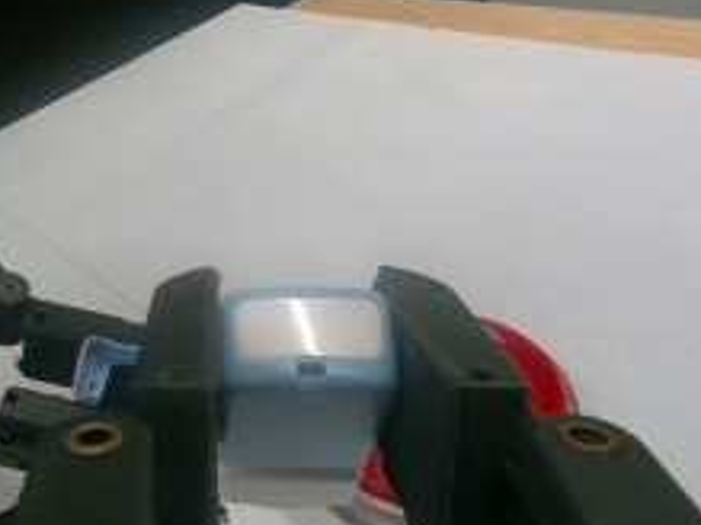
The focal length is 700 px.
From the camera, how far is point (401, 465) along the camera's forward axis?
3.43 inches

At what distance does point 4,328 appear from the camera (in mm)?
162

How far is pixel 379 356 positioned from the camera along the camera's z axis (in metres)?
0.088

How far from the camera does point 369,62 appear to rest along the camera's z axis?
0.462m

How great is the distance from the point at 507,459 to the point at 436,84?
369 mm

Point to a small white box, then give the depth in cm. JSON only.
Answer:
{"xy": [296, 417], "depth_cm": 8.8}

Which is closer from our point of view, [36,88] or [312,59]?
[312,59]

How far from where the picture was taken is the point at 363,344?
8.8cm

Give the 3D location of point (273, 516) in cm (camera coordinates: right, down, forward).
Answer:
(-2.3, 7.7, 20.7)

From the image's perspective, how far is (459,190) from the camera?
33.2cm

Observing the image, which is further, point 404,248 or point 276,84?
point 276,84

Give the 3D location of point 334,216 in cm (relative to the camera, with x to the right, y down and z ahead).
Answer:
(-0.9, -2.2, 33.0)

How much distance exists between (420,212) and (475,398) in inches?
9.87

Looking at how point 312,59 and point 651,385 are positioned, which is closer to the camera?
point 651,385

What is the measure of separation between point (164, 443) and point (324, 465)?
0.033m

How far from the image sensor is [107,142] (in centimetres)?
42.8

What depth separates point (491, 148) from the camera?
35.6cm

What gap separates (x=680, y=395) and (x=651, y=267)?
0.203ft
